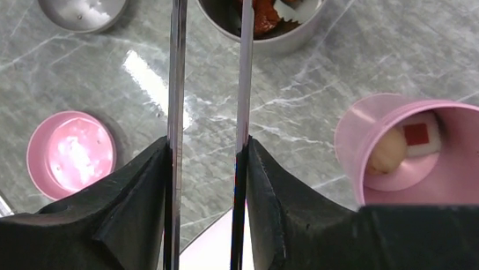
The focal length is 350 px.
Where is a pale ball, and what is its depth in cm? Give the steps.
Position in the image: (385, 153)
Endpoints: (373, 174), (403, 134)
Size in the image = √((403 - 373)² + (174 - 134)²) = 50 px
Real size ≈ 4.8 cm
Depth = focal length · real size / size in the image = 350 · 4.8 / 50 = 33.6 cm
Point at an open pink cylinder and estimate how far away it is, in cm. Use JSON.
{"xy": [460, 157], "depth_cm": 30.9}
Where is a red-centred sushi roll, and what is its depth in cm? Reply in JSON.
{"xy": [417, 135], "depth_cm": 33.6}
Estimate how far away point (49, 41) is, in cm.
45.6
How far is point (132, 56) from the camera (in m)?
0.43
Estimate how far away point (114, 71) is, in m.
0.44
